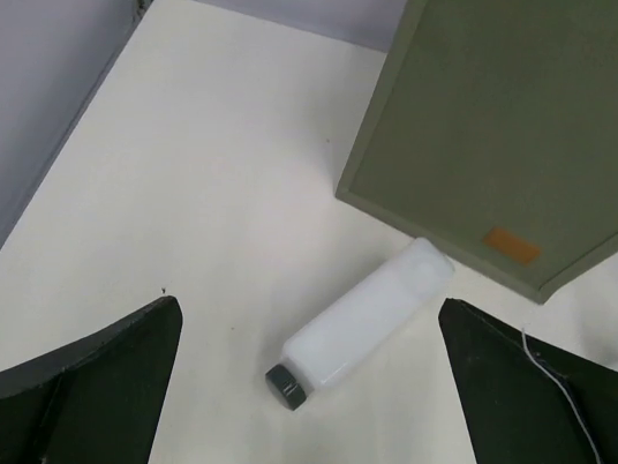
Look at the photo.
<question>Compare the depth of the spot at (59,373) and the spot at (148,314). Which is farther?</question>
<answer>The spot at (148,314)</answer>
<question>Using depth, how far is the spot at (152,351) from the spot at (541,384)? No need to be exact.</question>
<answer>About 10cm</answer>
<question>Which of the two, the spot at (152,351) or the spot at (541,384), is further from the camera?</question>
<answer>The spot at (152,351)</answer>
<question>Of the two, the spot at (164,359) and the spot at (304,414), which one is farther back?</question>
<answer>The spot at (304,414)</answer>
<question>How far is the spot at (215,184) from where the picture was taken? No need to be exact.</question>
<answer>About 47cm</answer>
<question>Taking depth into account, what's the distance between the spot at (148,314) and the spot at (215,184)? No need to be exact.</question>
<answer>About 36cm</answer>
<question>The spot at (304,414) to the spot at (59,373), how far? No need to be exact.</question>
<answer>About 31cm</answer>
